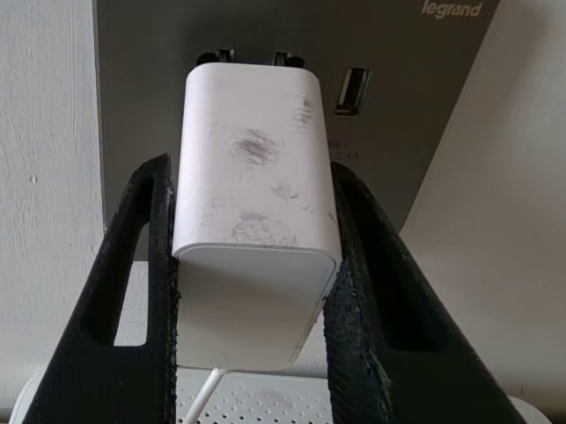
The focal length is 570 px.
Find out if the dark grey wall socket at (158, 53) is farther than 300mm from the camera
Nope
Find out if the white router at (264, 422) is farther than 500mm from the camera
Nope
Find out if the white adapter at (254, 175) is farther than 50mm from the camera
Yep
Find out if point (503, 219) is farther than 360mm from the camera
Nope
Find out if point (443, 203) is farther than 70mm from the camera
Yep
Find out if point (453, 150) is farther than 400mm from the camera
Nope
